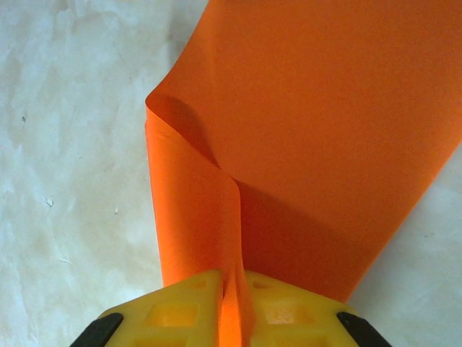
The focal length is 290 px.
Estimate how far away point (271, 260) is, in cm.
8.9
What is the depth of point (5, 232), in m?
0.160
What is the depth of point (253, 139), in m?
0.095
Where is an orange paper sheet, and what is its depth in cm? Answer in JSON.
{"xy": [304, 123], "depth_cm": 8.8}
